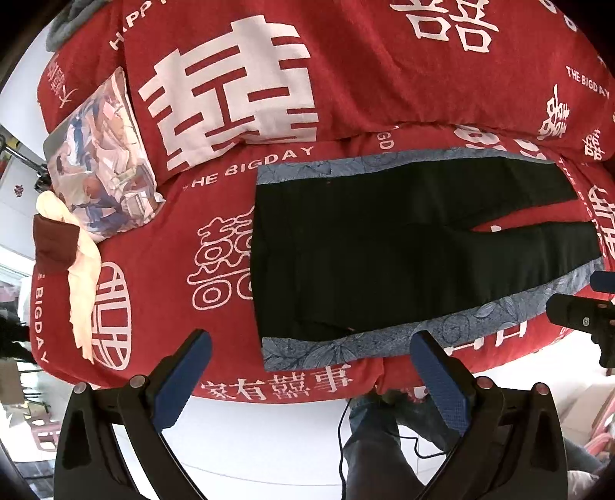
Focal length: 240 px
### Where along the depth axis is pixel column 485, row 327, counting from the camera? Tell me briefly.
About 0.284 metres.

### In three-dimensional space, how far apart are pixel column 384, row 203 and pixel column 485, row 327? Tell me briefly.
About 0.264 metres.

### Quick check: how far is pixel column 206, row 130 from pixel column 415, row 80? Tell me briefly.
Somewhere around 0.431 metres.

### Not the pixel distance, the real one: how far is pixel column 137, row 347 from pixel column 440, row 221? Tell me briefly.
Roughly 0.622 metres.

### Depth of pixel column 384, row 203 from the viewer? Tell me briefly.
Its depth is about 0.376 metres.

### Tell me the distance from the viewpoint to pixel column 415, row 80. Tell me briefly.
Pixel column 415, row 80 sits about 0.330 metres away.

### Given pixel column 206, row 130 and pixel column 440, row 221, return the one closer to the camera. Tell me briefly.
That's pixel column 440, row 221.

